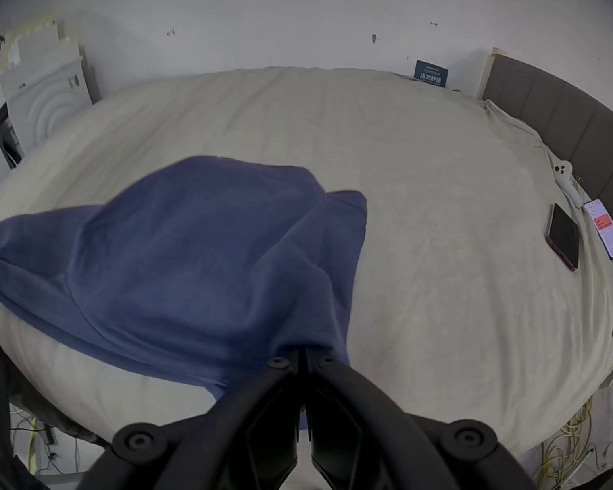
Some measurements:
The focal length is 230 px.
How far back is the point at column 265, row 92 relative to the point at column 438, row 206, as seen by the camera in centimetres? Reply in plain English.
22.7cm, approximately.
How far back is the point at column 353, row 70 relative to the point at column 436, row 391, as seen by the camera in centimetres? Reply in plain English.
65.0cm, approximately.
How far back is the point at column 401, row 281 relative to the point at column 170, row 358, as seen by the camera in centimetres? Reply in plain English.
5.0cm, approximately.
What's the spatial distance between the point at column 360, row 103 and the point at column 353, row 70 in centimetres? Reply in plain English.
Close to 56.6cm.
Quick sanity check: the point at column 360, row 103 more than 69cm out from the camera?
No.
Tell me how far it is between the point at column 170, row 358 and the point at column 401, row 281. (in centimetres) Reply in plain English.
About 17.6cm, straight-line.
